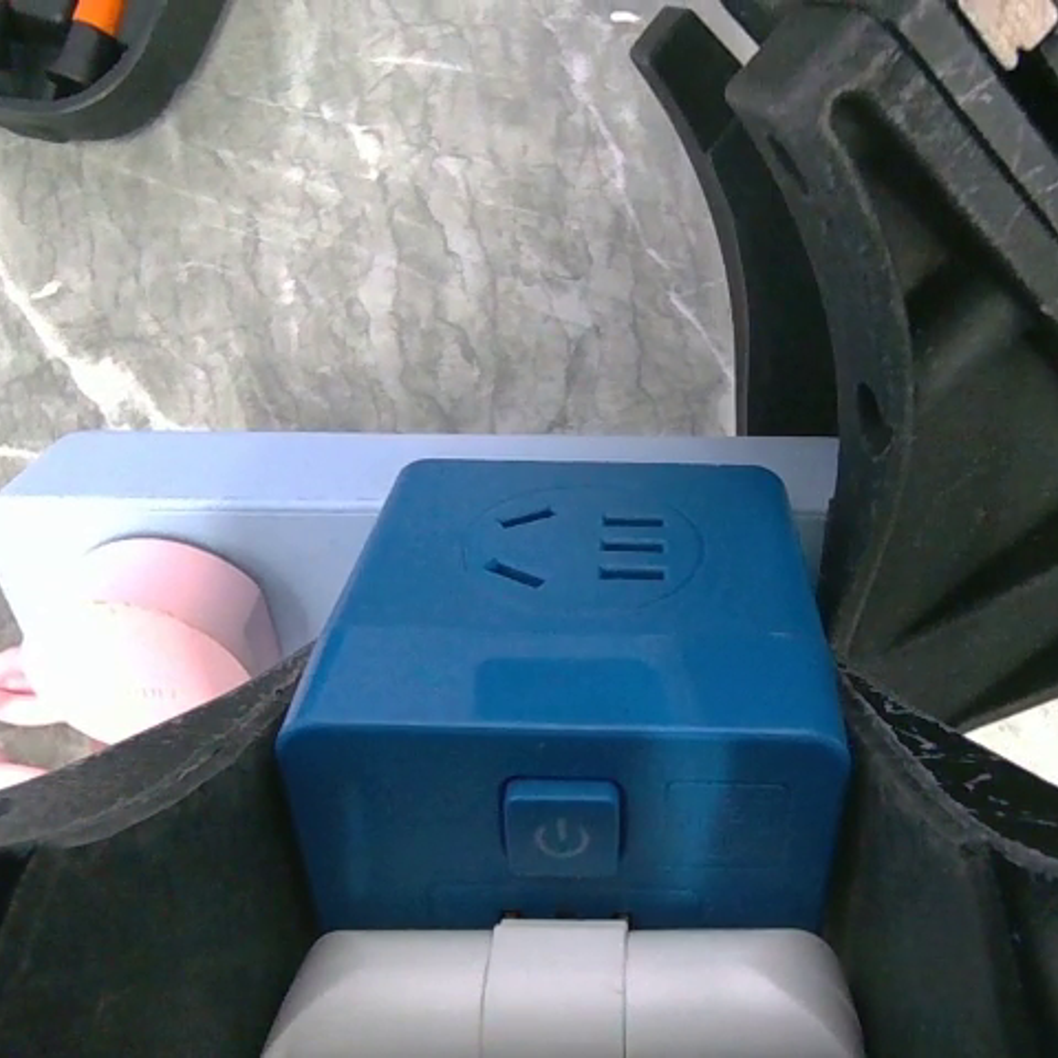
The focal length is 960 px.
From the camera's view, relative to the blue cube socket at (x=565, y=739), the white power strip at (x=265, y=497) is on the left.
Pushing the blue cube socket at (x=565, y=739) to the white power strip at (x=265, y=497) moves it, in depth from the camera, farther
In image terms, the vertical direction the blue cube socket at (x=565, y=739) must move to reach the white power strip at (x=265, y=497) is up.
